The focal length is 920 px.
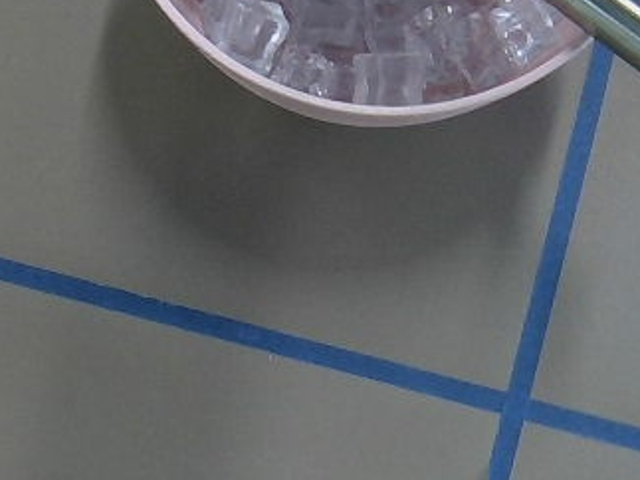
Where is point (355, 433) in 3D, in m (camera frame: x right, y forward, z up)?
(0.015, 0.392, -0.083)

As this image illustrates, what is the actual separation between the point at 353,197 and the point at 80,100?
0.129m

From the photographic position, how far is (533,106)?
1.377 feet

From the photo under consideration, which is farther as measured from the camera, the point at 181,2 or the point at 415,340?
the point at 415,340

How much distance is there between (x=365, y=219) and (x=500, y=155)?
0.217 feet

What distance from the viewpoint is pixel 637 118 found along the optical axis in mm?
421

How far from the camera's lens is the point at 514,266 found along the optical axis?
407 millimetres

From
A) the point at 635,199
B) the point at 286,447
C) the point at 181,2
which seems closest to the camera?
the point at 181,2

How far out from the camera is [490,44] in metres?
0.365

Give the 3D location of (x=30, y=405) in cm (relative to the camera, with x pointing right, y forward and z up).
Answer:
(-12.5, 38.7, -7.2)

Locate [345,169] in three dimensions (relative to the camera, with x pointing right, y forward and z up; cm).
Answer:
(1.1, 41.1, 3.1)

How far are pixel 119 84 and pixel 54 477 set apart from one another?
0.175 metres

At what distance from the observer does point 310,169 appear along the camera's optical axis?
0.410m

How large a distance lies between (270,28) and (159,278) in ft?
0.380

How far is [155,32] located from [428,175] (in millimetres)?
138

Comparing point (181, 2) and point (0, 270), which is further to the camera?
point (0, 270)

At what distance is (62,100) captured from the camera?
1.346 ft

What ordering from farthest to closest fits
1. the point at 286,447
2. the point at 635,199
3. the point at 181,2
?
1. the point at 635,199
2. the point at 286,447
3. the point at 181,2

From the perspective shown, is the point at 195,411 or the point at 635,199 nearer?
the point at 195,411

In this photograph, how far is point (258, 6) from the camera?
1.218 feet

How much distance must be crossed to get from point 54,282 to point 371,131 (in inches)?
6.10

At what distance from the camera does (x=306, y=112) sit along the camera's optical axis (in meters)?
0.348

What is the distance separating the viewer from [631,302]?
1.336ft
